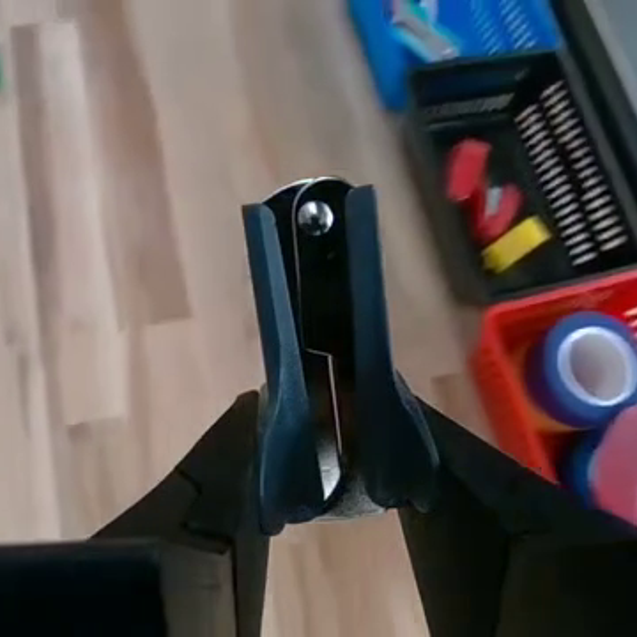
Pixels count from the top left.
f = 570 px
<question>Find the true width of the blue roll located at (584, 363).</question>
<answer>6.4 centimetres.</answer>
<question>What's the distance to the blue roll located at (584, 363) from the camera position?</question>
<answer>31.9 centimetres.</answer>
